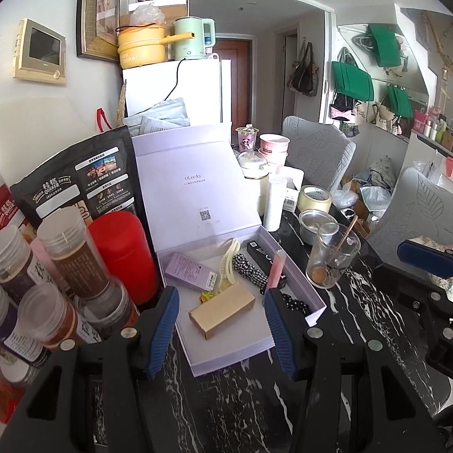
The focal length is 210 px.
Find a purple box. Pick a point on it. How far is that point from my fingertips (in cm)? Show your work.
Where the fingertips would meet: pixel (219, 291), depth ≈ 13.1 cm
Purple box: pixel (190, 273), depth ≈ 37.7 cm
Forward = object depth - fingertip depth = 37.7 - 13.1 = 24.6 cm
Right of the fingertips ≈ -5.2 cm
Down from the fingertips ≈ 3.2 cm
Straight-line distance = √(forward² + right² + down²) = √(24.6² + (-5.2)² + 3.2²) = 25.3 cm
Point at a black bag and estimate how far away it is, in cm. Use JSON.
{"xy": [304, 81], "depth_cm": 163.5}
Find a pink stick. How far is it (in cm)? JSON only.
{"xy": [279, 258], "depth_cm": 27.2}
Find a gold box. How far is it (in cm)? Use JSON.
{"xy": [235, 299], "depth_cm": 32.8}
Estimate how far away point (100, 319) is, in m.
0.23
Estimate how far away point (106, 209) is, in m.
0.35
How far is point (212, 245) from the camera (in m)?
0.43
